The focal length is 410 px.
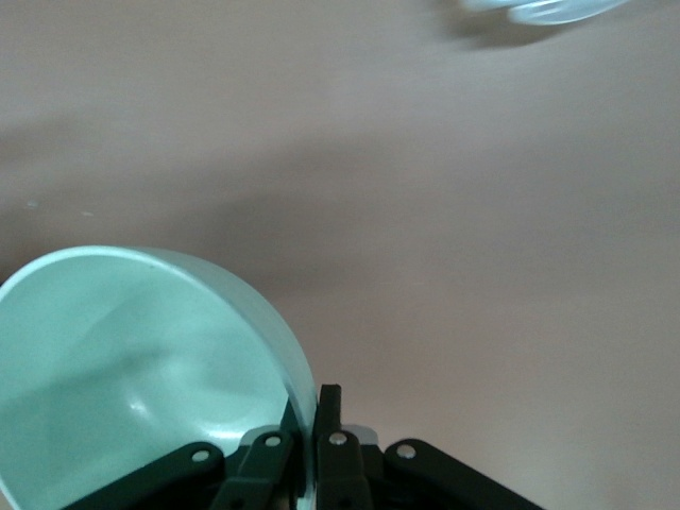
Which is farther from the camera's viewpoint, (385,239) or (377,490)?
(385,239)

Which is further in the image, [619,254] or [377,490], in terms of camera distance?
[619,254]

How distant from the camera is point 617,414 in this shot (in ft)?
1.352

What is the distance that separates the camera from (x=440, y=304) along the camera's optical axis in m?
0.391

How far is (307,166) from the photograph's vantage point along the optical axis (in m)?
0.360

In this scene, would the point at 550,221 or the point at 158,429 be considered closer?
the point at 158,429

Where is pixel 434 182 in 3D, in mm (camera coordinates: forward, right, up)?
(353, 78, 64)

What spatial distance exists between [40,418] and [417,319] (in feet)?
1.012

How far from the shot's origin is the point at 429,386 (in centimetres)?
42.5

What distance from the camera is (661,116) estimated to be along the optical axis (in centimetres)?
31.7

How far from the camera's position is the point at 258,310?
13.6cm

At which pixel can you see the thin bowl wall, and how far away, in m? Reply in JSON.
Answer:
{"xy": [160, 361], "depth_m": 0.182}

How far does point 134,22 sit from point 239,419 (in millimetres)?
331

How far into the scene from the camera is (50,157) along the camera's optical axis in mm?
385

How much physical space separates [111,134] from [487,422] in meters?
0.467

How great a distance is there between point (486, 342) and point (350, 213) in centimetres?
18.4

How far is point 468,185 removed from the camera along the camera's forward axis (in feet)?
1.150

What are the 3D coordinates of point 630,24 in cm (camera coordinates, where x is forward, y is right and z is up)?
(29.7, 21.0, 16.9)
